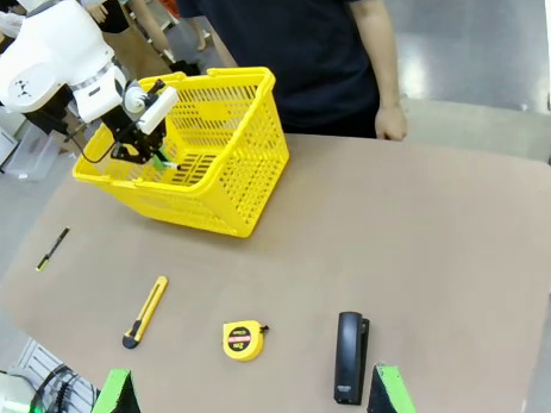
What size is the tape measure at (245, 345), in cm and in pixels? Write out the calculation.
True size ≈ 5.9 cm
Edges: (245, 321), (245, 361)
Apparent size = 361 - 321 = 40 px
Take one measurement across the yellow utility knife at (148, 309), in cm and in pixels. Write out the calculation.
True size ≈ 14.3 cm
Edges: (126, 348), (167, 279)
Apparent size = sqrt((167 - 126)^2 + (348 - 279)^2) = 80 px
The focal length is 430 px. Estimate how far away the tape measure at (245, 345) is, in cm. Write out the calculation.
Distance from the camera = focal length * true size / apparent size = 430 * 5.9 / 40 = 63.4 cm
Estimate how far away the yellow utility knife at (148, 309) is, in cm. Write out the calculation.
Distance from the camera = focal length * true size / apparent size = 430 * 14.3 / 80 = 76.9 cm
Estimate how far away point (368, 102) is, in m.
0.913
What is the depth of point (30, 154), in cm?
308.2
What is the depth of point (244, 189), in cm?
68.2
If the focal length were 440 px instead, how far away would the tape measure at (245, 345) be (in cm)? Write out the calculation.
Distance from the camera = focal length * true size / apparent size = 440 * 5.9 / 40 = 64.9 cm
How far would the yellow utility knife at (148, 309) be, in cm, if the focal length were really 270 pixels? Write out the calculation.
Distance from the camera = focal length * true size / apparent size = 270 * 14.3 / 80 = 48.3 cm
